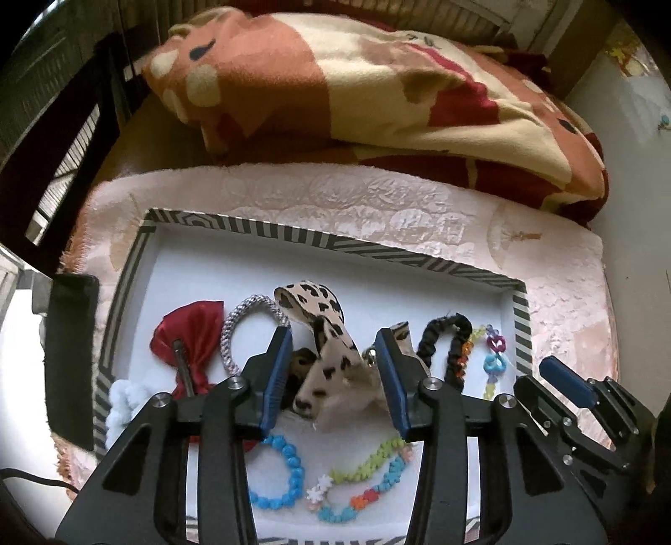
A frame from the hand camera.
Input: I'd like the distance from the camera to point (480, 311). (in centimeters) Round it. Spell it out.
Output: Twenty-one centimetres
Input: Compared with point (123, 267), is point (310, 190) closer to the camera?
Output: No
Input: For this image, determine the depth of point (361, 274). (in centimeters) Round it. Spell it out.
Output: Twenty centimetres
